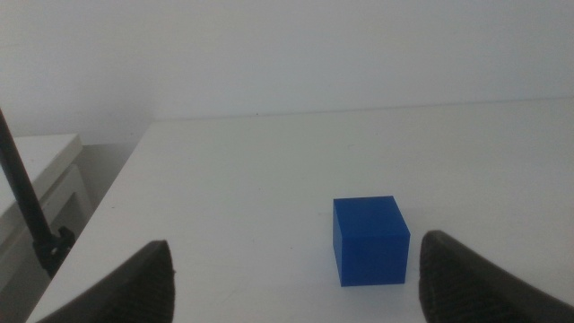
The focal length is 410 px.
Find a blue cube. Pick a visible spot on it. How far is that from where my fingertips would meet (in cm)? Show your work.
Where the fingertips would meet: at (300, 266), depth: about 11.9 cm
Blue cube: at (369, 240), depth: about 29.4 cm
Forward = object depth - fingertip depth = 29.4 - 11.9 = 17.5 cm
Right of the fingertips: about 5.6 cm
Down from the fingertips: about 2.6 cm
Distance = sqrt(forward^2 + right^2 + down^2) = sqrt(17.5^2 + 5.6^2 + 2.6^2) = 18.6 cm
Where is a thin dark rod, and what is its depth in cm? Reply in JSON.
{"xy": [21, 194], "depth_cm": 40.1}
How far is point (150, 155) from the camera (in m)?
0.539
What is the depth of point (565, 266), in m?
0.327
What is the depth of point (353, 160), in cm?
49.7
